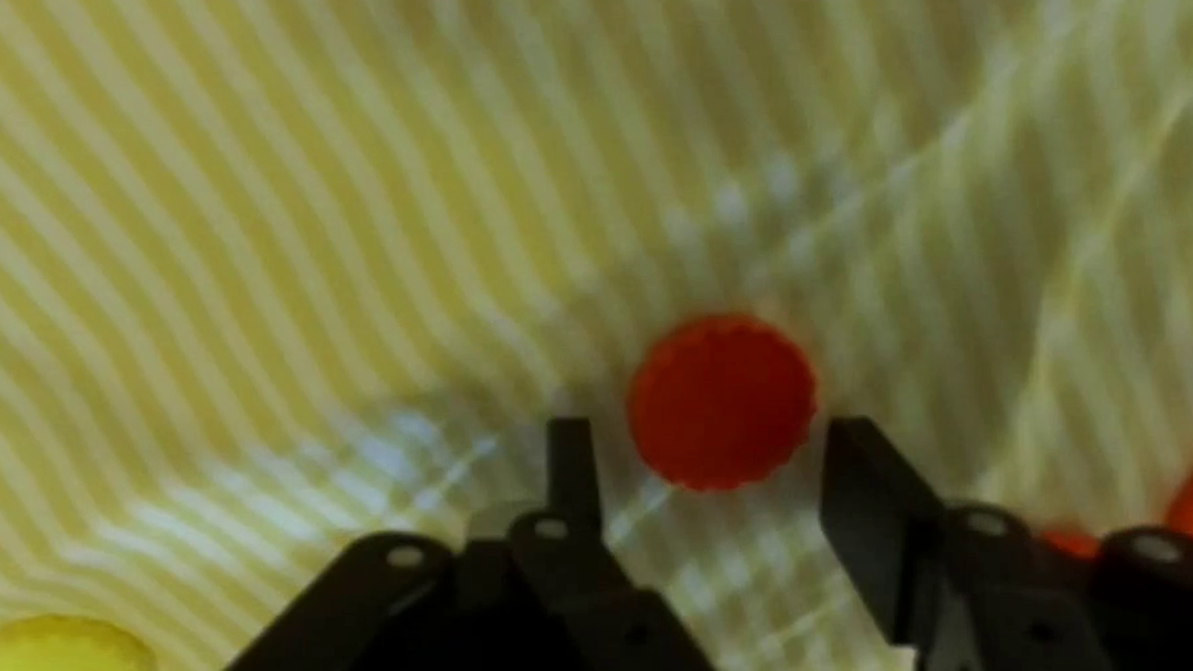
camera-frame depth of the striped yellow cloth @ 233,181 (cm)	14.6
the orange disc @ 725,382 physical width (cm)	3.1
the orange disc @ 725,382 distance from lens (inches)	6.3
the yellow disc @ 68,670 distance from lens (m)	0.190
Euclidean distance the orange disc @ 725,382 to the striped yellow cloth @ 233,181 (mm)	84
